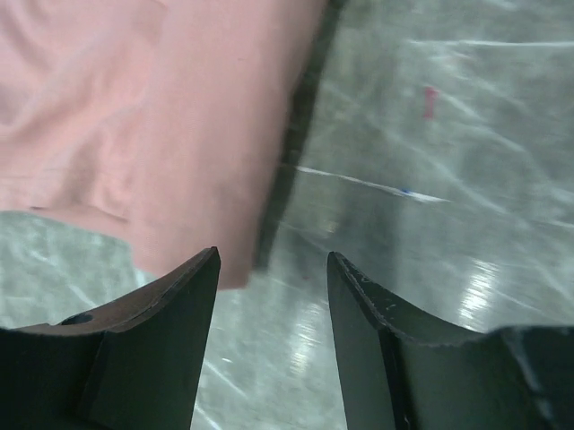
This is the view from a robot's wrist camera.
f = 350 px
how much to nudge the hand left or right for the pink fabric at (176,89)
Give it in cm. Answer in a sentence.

Lining my fingers up with the pink fabric at (176,89) takes a sideways move of 5.1 cm to the left.

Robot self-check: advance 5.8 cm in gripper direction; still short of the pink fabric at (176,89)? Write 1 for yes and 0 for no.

1

